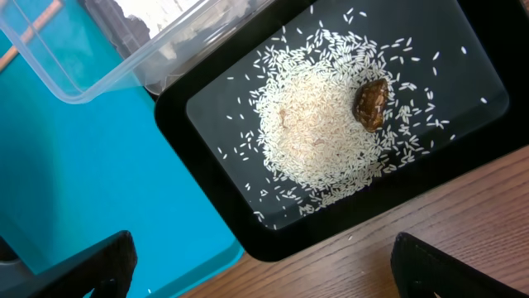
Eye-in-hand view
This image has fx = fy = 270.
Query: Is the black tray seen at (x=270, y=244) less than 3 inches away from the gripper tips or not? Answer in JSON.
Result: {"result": false}
